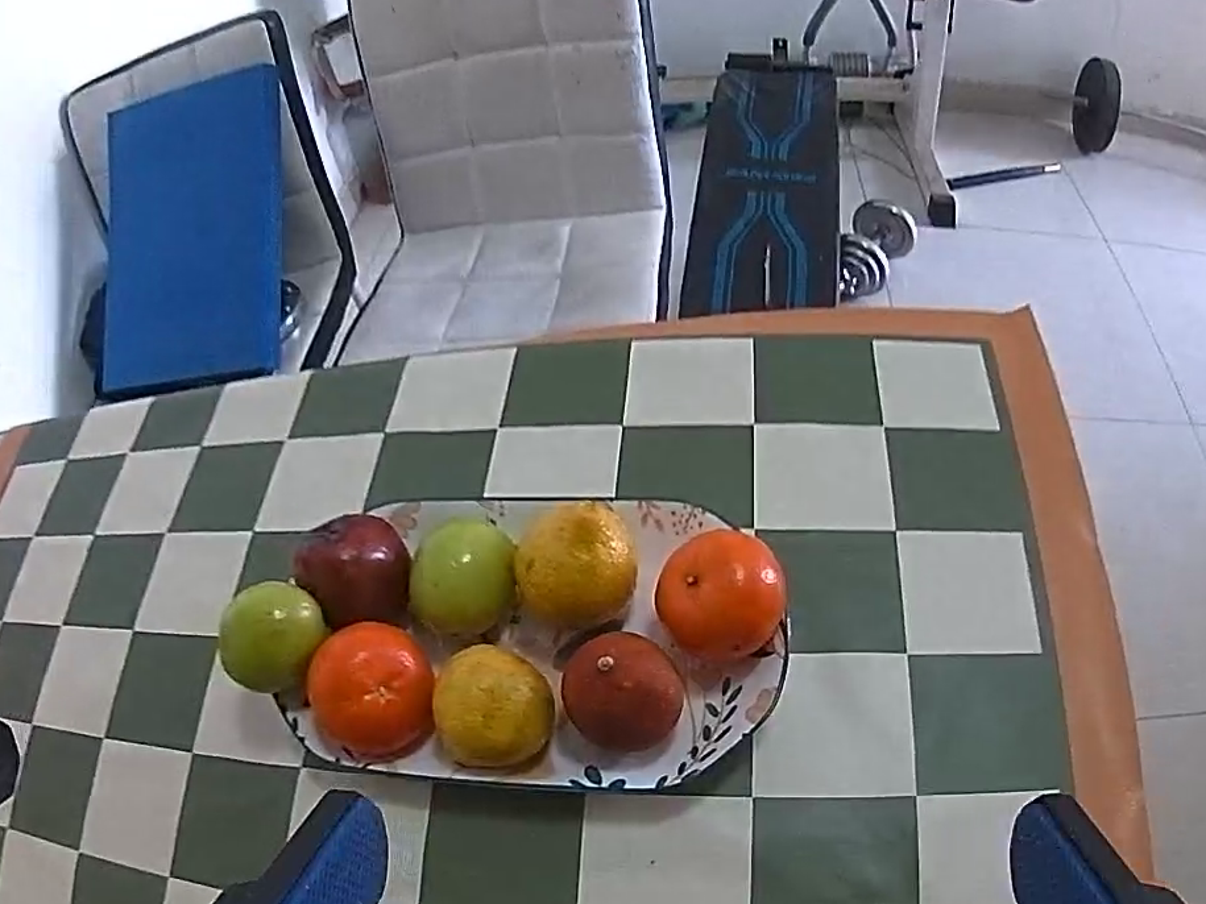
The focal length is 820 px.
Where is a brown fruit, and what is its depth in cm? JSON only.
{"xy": [622, 687], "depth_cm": 34.4}
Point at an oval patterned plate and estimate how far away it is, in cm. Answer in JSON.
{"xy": [747, 714], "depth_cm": 36.8}
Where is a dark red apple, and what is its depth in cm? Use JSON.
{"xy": [355, 565], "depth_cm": 37.3}
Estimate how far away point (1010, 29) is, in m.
1.726
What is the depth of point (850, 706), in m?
0.392
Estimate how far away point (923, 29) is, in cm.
152.2
